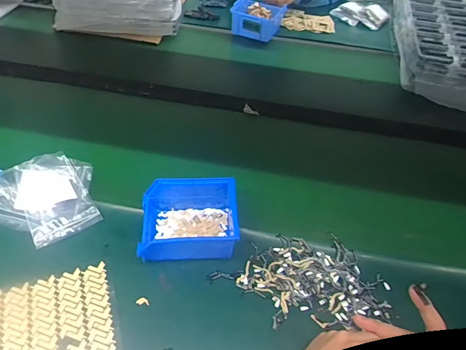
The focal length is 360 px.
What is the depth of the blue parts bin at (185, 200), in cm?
54.1
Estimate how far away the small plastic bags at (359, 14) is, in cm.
108.0
